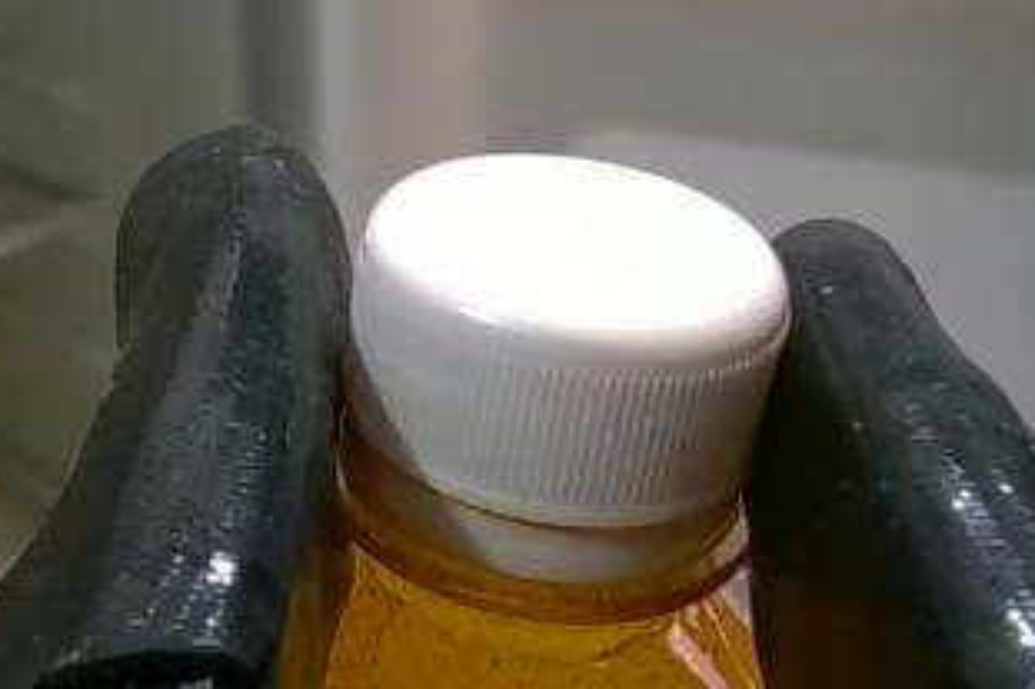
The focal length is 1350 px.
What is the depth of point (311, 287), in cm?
7.9
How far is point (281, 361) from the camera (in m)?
0.071
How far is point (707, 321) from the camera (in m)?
0.076
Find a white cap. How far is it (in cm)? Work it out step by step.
Position in the image: (570, 321)
Endpoints: (353, 307), (770, 376)
Apparent size = √((770 - 353)² + (376 - 307)²) = 423 px
True size ≈ 2.5 cm
Depth = focal length · true size / apparent size = 1350 · 2.5 / 423 = 8.0 cm
